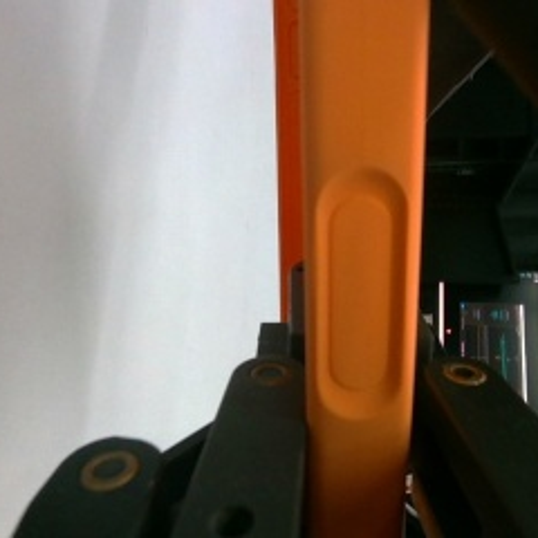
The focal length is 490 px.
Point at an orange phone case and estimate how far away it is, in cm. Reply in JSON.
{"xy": [364, 36], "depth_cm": 4.6}
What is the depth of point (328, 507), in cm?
6.3
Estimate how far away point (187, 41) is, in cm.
25.1
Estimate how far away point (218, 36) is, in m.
0.293
